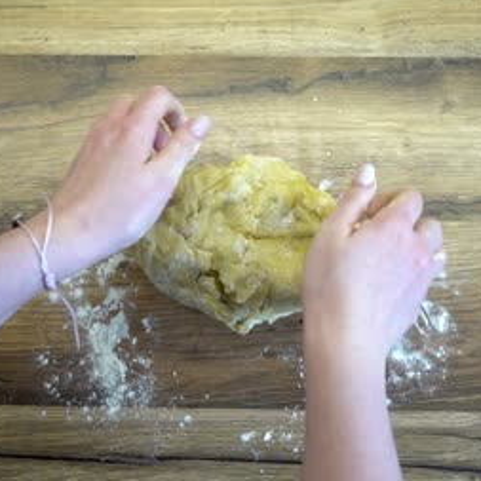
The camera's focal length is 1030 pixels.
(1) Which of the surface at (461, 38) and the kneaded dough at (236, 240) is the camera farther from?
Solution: surface at (461, 38)
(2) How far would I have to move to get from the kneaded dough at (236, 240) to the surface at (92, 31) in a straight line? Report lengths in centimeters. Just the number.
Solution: 30.6
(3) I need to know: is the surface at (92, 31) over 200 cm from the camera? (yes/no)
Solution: No
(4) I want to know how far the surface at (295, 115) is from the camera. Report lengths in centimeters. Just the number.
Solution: 99.8
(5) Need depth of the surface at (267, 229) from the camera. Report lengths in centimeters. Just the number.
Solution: 87.1
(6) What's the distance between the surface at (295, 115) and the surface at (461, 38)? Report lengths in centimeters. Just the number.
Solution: 18.7
